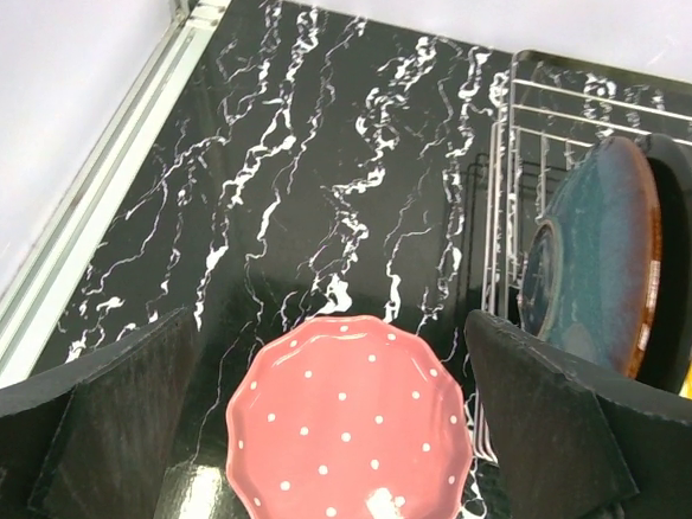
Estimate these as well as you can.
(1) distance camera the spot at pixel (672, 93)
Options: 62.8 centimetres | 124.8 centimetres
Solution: 62.8 centimetres
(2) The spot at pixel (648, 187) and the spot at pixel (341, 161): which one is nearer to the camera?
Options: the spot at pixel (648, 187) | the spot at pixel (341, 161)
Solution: the spot at pixel (648, 187)
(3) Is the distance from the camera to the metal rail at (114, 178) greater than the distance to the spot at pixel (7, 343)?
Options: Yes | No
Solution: Yes
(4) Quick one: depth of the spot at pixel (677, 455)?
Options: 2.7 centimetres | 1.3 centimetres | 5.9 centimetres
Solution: 5.9 centimetres
